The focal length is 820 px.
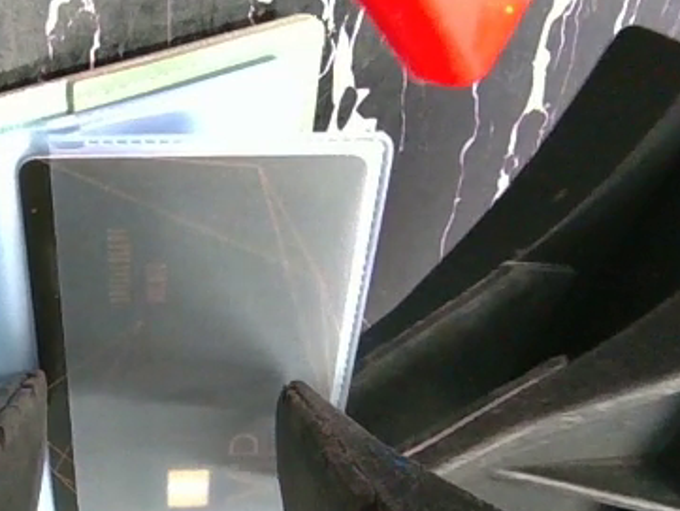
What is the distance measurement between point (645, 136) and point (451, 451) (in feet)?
0.258

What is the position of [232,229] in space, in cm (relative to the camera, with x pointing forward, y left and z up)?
(12.7, 1.7, 0.4)

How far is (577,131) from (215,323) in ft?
0.320

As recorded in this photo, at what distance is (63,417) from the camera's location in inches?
5.47

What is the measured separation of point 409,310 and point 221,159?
0.222ft

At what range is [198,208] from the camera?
0.409 feet

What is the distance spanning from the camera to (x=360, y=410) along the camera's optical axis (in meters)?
0.168

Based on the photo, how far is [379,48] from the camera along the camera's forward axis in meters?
0.193

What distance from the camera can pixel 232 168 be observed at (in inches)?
4.82

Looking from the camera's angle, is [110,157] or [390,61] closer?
[110,157]

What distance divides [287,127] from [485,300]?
0.053 metres

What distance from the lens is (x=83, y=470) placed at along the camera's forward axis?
0.479 ft

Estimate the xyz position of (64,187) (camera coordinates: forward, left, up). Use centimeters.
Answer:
(11.9, 4.2, 1.0)

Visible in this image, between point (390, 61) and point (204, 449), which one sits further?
point (390, 61)

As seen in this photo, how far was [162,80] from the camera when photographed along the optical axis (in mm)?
139

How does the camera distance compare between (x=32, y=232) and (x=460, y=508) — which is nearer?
(x=460, y=508)

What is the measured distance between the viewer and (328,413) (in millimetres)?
123

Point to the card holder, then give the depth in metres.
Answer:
(176,65), 0.141 metres
